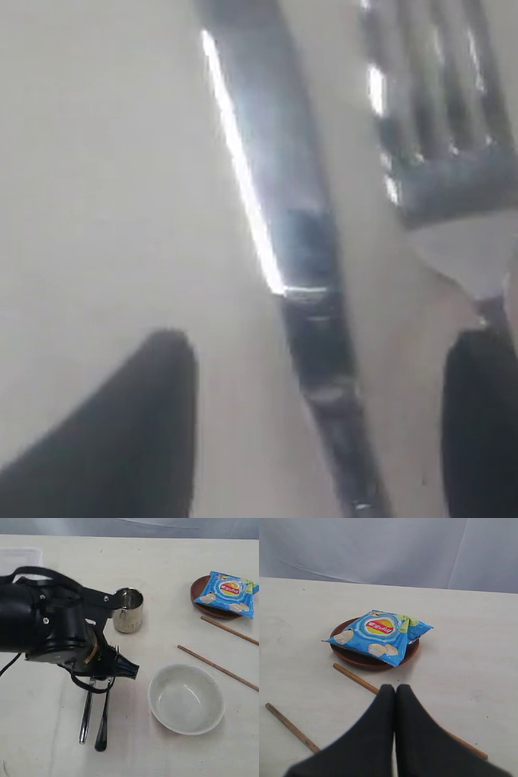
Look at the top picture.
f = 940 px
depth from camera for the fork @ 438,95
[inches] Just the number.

7.4

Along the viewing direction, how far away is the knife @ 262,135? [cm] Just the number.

19.6

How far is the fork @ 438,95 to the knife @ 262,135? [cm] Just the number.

3.8

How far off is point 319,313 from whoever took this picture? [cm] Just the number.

19.5

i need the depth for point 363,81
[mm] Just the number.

191

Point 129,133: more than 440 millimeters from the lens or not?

No.

